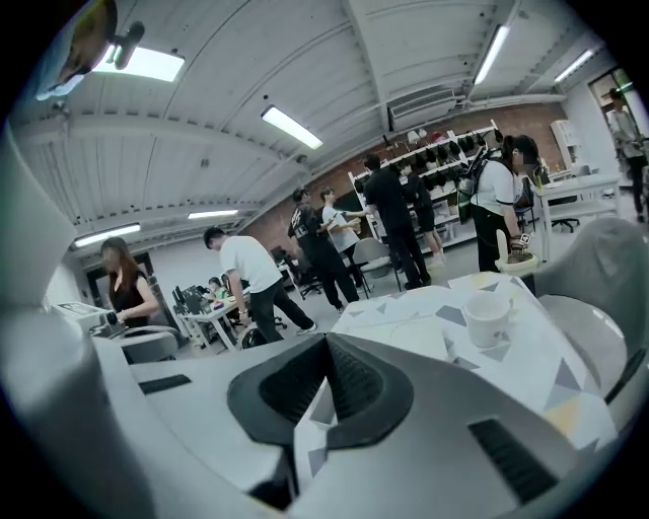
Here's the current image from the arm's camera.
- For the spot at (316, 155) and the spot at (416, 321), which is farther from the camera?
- The spot at (316, 155)
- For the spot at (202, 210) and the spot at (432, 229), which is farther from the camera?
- The spot at (202, 210)
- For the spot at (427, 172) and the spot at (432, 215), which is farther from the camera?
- The spot at (427, 172)
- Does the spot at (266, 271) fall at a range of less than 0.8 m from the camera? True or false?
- False
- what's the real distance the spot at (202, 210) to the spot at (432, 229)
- Around 4.58 m
